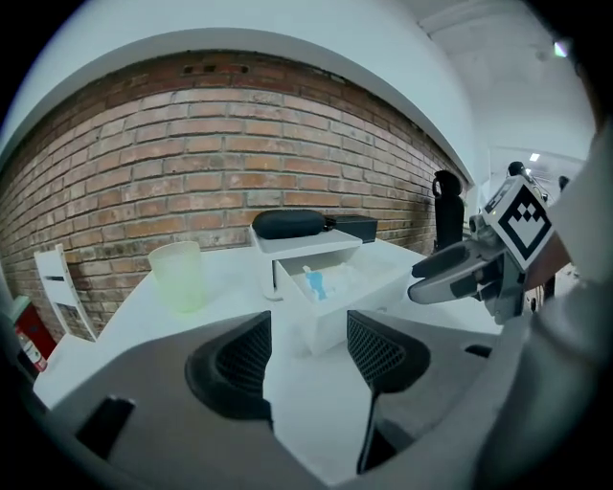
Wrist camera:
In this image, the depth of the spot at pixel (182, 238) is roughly 36 cm.
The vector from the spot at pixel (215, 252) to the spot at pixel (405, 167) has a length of 100 cm.
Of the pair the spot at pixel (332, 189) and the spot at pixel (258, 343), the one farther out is the spot at pixel (332, 189).
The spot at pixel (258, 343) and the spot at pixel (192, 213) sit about 45 cm from each other.
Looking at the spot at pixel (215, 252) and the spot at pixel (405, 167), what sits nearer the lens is the spot at pixel (215, 252).
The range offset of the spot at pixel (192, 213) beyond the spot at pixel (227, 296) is 13 cm.
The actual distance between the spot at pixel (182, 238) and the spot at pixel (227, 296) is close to 30 cm.
